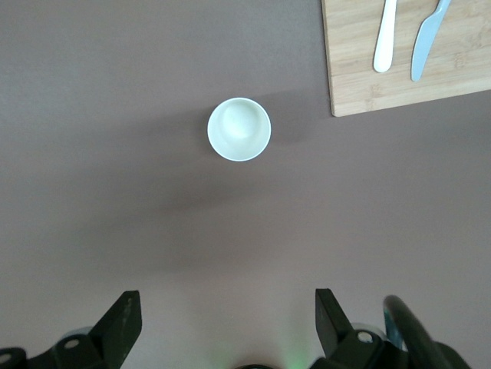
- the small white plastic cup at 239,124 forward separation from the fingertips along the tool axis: 11.2 in
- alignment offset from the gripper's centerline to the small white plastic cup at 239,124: 0.1 in right, then 4.6 in up
